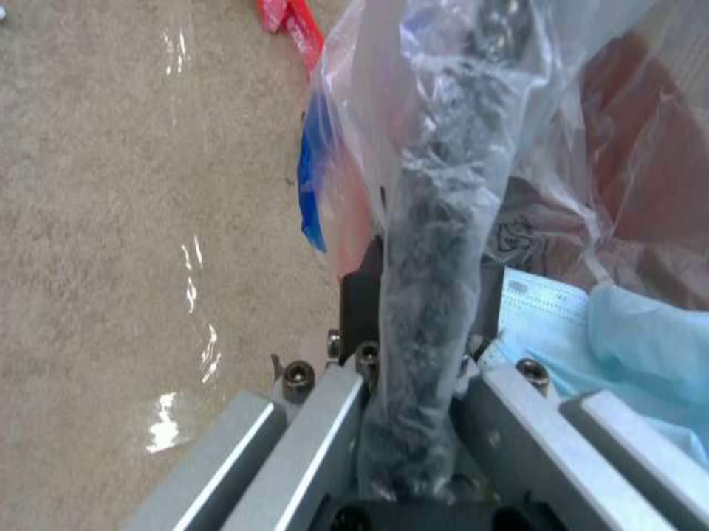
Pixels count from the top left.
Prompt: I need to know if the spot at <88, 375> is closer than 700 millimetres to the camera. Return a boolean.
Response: true

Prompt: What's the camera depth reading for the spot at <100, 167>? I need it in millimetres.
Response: 424

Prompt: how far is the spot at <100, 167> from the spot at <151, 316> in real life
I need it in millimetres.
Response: 149

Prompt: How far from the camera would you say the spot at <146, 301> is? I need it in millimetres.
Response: 410

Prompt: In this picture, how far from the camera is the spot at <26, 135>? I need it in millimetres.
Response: 411

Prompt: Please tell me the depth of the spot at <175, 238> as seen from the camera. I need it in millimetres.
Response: 431

